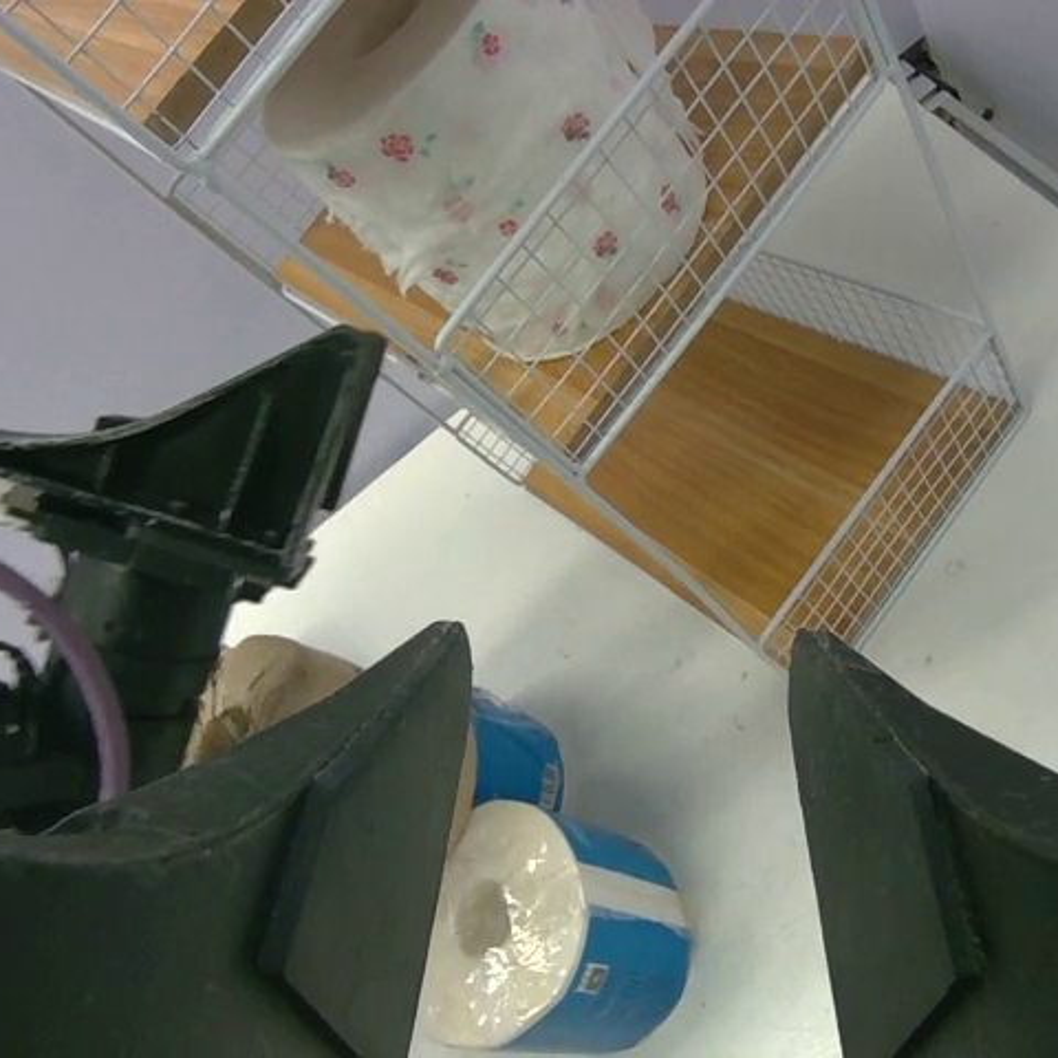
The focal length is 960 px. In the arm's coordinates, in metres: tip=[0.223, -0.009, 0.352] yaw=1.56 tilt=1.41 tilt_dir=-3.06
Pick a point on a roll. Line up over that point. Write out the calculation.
Roll: at (558, 964)
Spot straight below the gripper: (1055, 910)
Error right in the image ≈ -0.192 m
Error up in the image ≈ -0.019 m
Image right, in the arm's axes = (cos(yaw), sin(yaw)) = (cos(1.56), sin(1.56)) = (0.011, 1.000)
Image up, in the arm's axes = (-sin(yaw), cos(yaw)) = (-1.000, 0.011)
Move = error right × image right + error up × image up = -0.192 × (0.011, 1.000) + (-0.019) × (-1.000, 0.011) = (0.017, -0.192) m
New position = tip + move = (0.223, -0.009) + (0.017, -0.192) = (0.240, -0.201) m
Length of the move = √(0.017² + (-0.192)²) = 0.193 m
Lined up already (within 0.02 m)? 0.193 ≥ 0.02, so no
